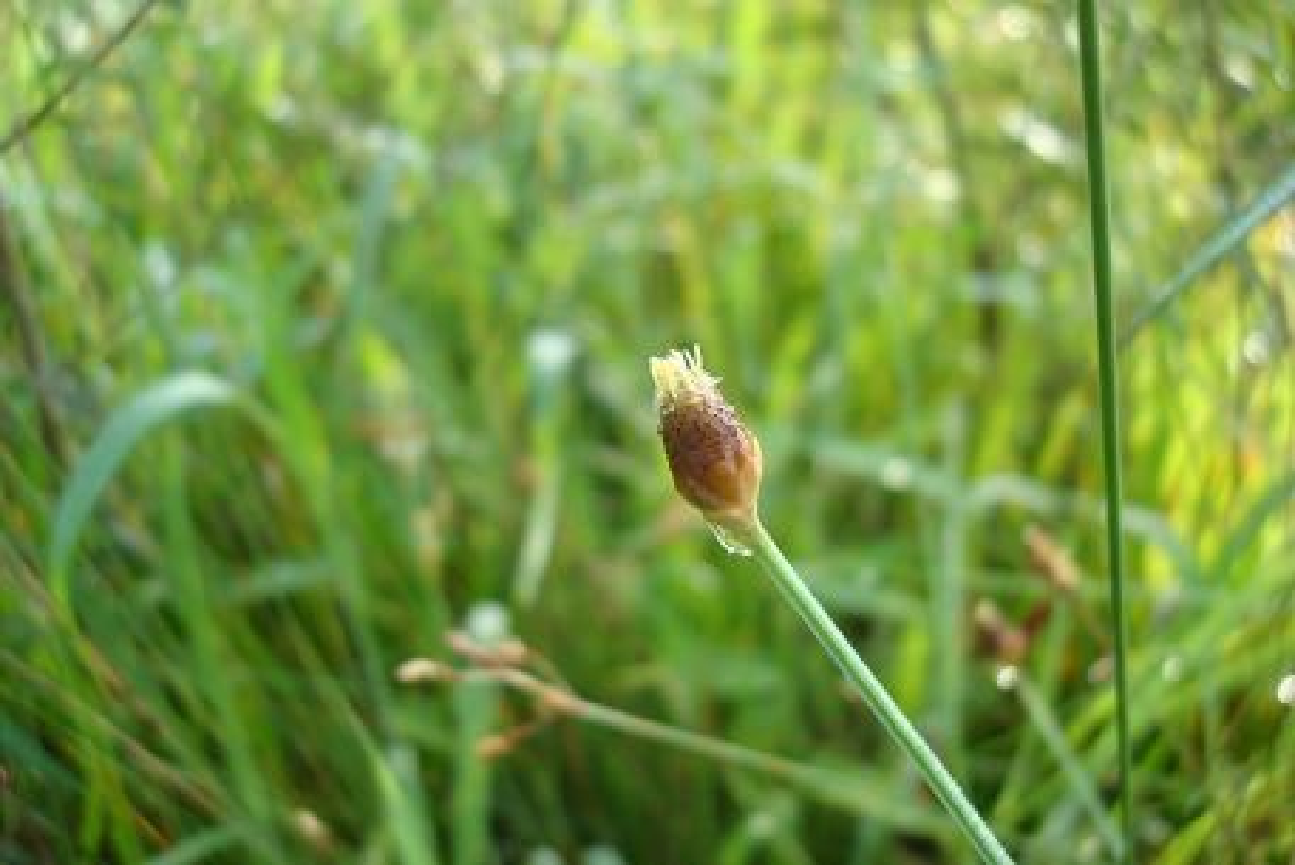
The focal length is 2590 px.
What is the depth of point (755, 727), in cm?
54.2
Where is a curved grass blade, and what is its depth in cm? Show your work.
Position in the image: (114, 455)
Edges: (46, 560), (191, 372)
Apparent size = √((191 − 46)² + (560 − 372)²) = 237 px
Real size ≈ 4.0 cm
Depth = focal length × real size / apparent size = 2590 × 4.0 / 237 = 43.7 cm
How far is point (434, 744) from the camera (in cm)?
53.4
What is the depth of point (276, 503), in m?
0.568
